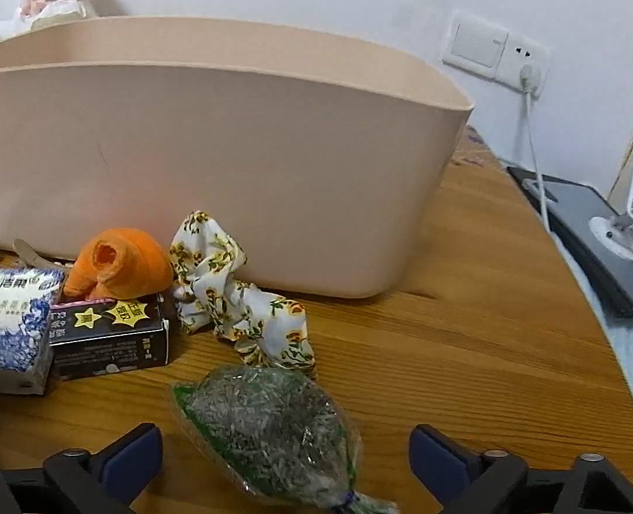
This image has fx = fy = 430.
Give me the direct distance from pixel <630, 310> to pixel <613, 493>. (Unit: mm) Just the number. 469
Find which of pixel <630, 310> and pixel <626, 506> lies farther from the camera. pixel <630, 310>
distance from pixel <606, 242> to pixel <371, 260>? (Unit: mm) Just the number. 472
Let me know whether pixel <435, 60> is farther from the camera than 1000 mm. No.
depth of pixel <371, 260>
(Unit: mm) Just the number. 209
